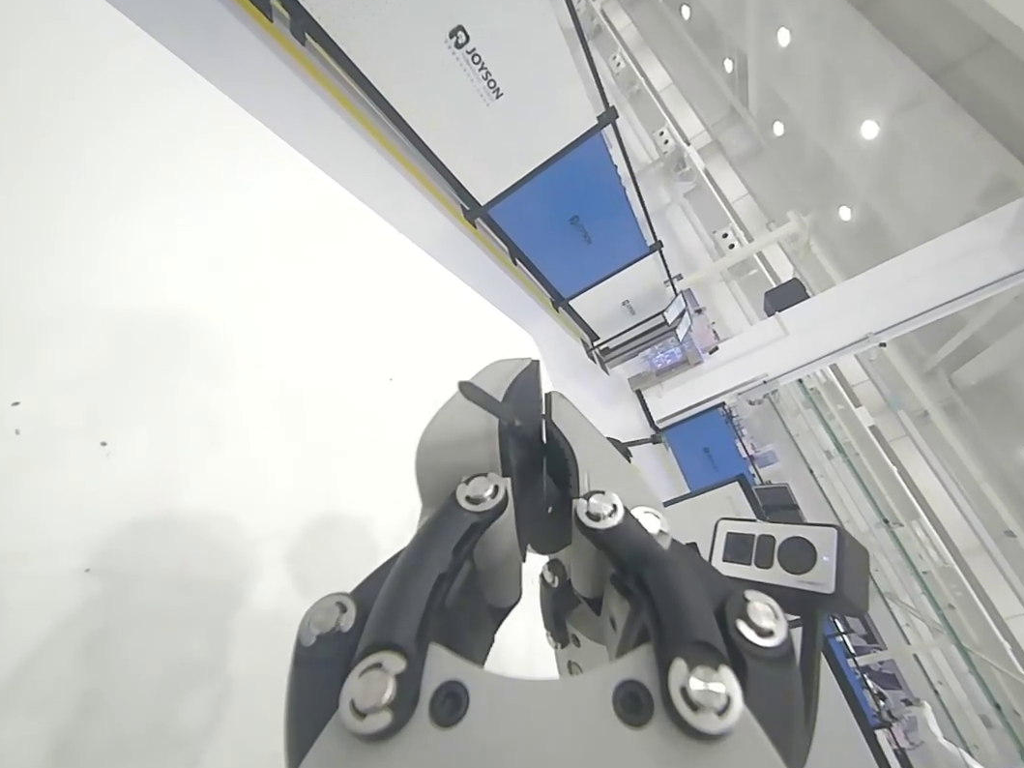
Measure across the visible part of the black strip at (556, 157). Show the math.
Actual size: about 90.3 cm
Endpoints: (485, 213), (616, 111)
Apparent size = sqrt((616 - 485)^2 + (213 - 111)^2) = 166 px
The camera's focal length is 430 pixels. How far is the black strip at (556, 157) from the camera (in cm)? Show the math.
Depth = focal length * actual size / apparent size = 430 * 90.3 / 166 = 233.9 cm
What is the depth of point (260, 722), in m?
0.18
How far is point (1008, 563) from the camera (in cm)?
401.1
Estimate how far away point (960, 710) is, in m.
4.25
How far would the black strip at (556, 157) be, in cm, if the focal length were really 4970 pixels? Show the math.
Depth = focal length * actual size / apparent size = 4970 * 90.3 / 166 = 2703.6 cm
